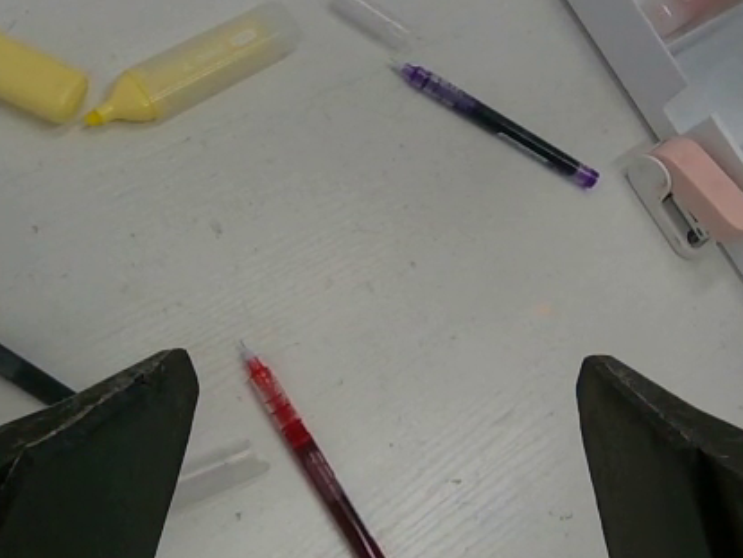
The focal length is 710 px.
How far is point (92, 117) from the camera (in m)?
0.287
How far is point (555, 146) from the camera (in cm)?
37.2
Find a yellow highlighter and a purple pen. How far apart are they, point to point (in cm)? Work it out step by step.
Yellow highlighter: pixel (244, 45), depth ≈ 32.1 cm
Purple pen: pixel (415, 76), depth ≈ 34.7 cm
Gap in the image plane ≈ 7.8 cm
Depth gap = 34.7 − 32.1 = 2.6 cm
Straight-line distance = √(gap in the image plane² + depth gap²) = √(7.8² + 2.6²) = 8.2 cm
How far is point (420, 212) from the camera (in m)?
0.336
